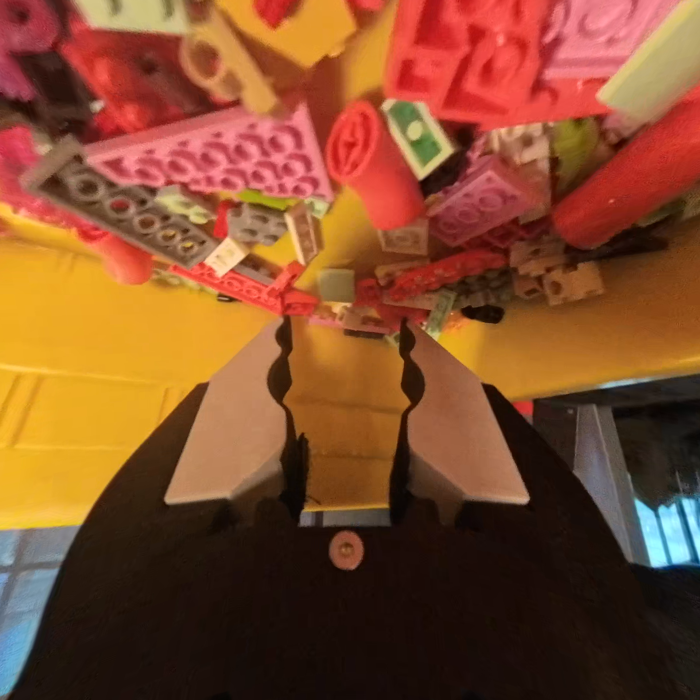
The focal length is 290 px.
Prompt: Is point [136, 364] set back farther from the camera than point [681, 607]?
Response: No.

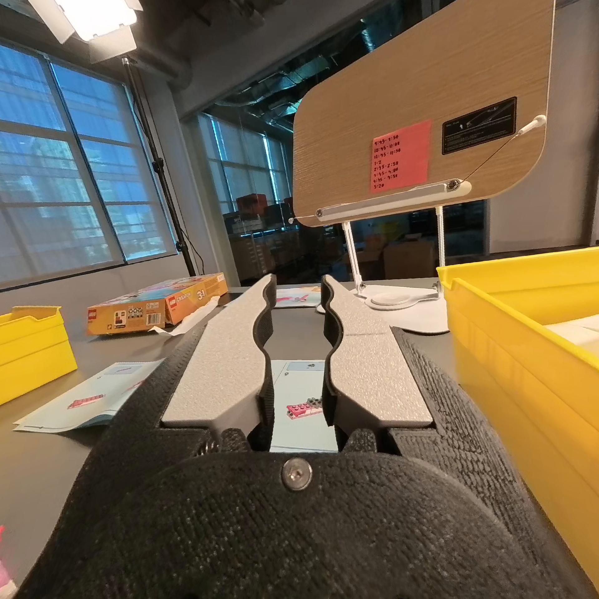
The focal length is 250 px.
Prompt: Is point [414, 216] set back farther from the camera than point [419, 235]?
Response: Yes.

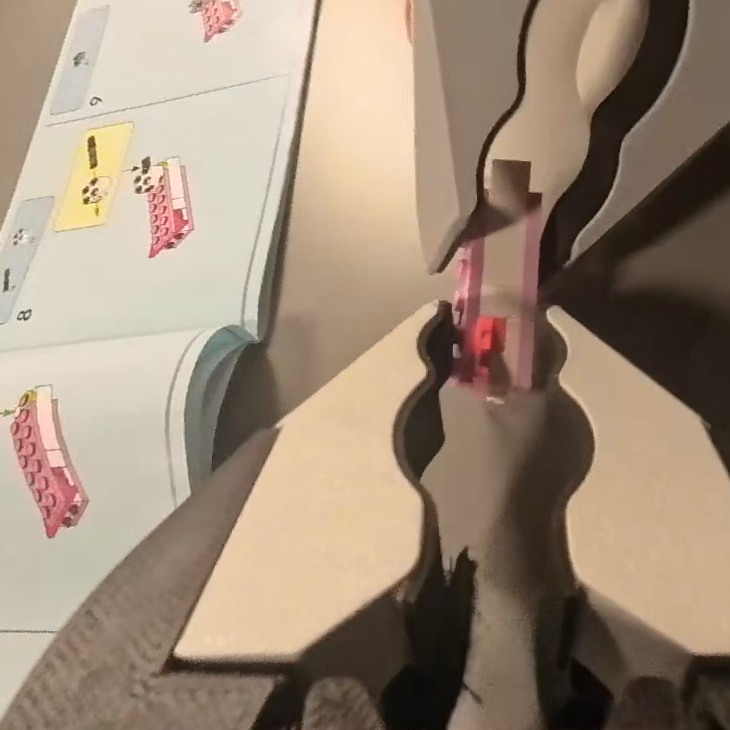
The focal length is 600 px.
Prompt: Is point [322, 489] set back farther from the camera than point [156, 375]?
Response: No.

